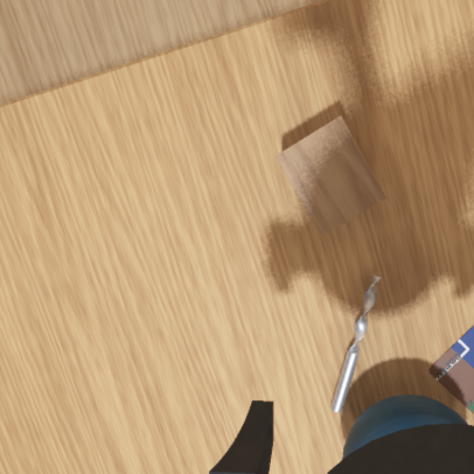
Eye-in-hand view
Which way should you move, and how far in each direction, so you point directly at the block at (330, 176)? Reply in plain English. Answer: It needs 2.0 cm left and 7.8 cm up.
Please give the horizontal and the vertical move that line up the jaws with the surface at (313, 27). Reply in plain English. Answer: Shift 2.7 cm left and 14.8 cm up.
Is the drill bit at (354, 348) positioned less than 4 cm from the arm's fingertips? (Y/N) Answer: N
What is the Euclidean distance from the gripper fingertips to the surface at (437, 341)? Reply in plain English. Answer: Something like 10.9 cm.
